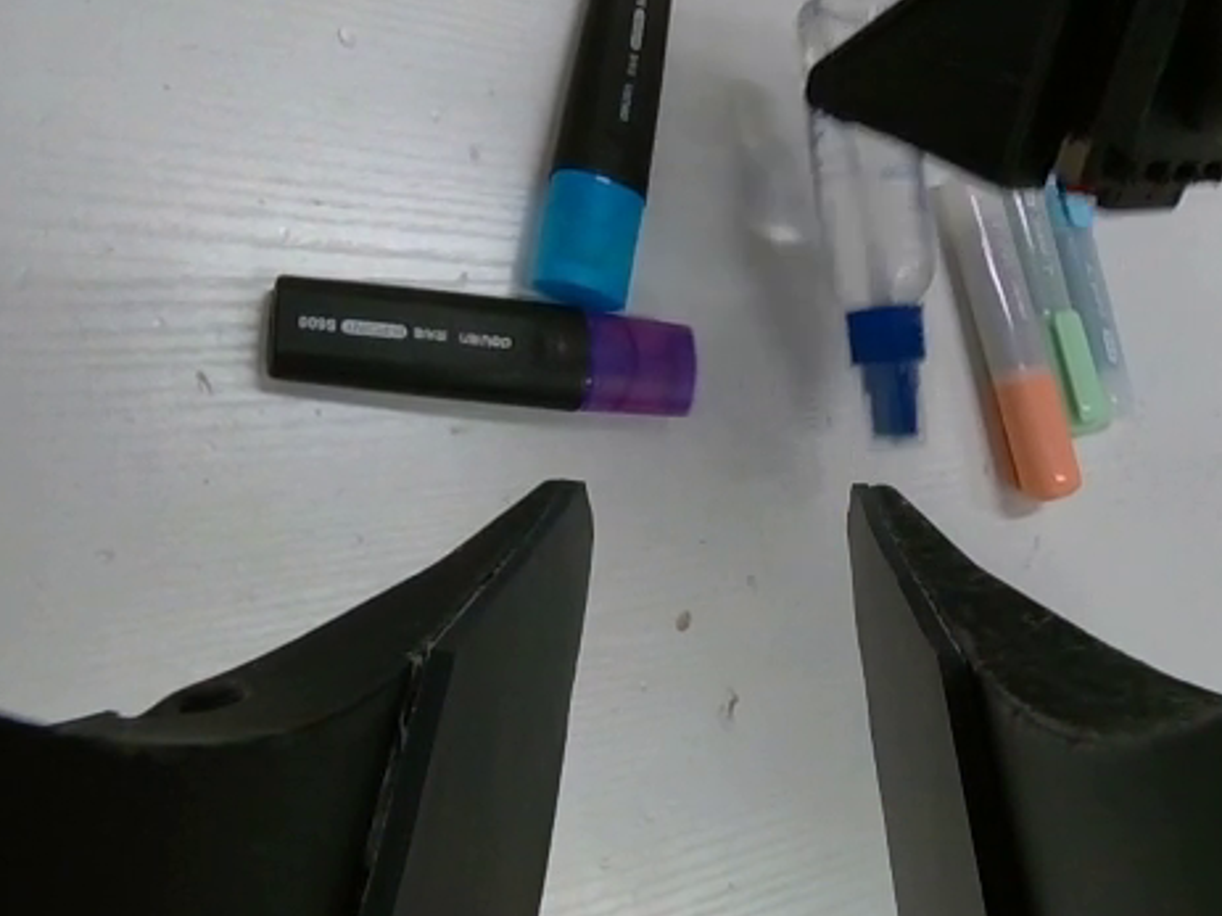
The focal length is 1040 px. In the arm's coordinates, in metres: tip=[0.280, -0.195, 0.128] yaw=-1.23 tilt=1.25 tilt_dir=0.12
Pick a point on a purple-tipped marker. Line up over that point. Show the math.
Purple-tipped marker: pixel (473, 344)
Spot straight below the gripper: (454, 581)
Offset right in the image ≈ -0.005 m
Offset up in the image ≈ 0.055 m
Image right, in the arm's axes = (cos(yaw), sin(yaw)) = (cos(-1.23), sin(-1.23)) = (0.334, -0.942)
Image up, in the arm's axes = (-sin(yaw), cos(yaw)) = (0.942, 0.334)
Move = offset right × image right + offset up × image up = -0.005 × (0.334, -0.942) + 0.055 × (0.942, 0.334) = (0.050, 0.023) m
Goal = tip + move = (0.280, -0.195) + (0.050, 0.023) = (0.330, -0.172) m
Length of the move = √(0.050² + 0.023²) = 0.055 m
Lined up before moving (within 0.02 m)? 0.055 ≥ 0.02, so no
